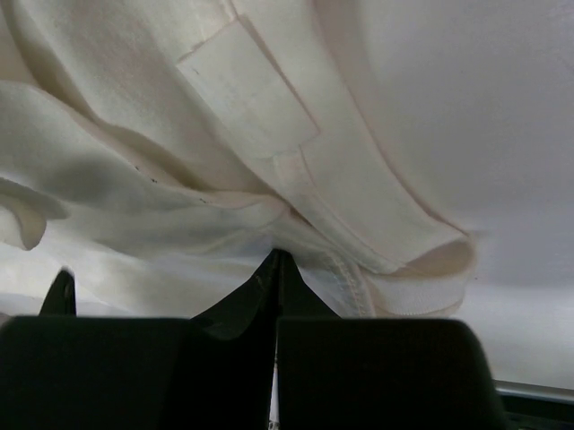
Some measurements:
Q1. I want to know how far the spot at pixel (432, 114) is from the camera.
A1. 8 cm

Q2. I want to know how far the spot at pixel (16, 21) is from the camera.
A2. 9 cm

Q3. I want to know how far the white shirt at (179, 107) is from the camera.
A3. 10 cm

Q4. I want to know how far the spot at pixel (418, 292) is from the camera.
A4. 13 cm

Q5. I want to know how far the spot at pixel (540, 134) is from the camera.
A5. 8 cm

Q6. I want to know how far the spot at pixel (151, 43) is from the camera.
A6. 8 cm

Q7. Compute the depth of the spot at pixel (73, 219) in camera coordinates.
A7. 16 cm

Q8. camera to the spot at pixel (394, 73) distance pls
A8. 7 cm

